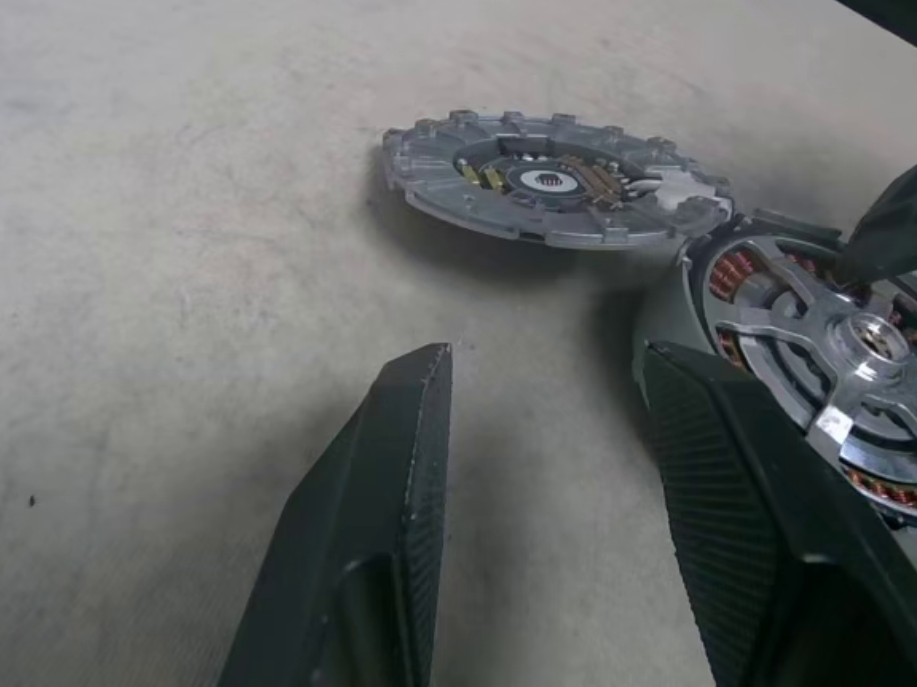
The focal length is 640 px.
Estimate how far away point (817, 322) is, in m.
0.138
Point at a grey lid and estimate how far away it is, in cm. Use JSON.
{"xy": [558, 180], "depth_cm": 16.1}
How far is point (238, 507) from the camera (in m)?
0.105
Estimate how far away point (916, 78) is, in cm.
39.5
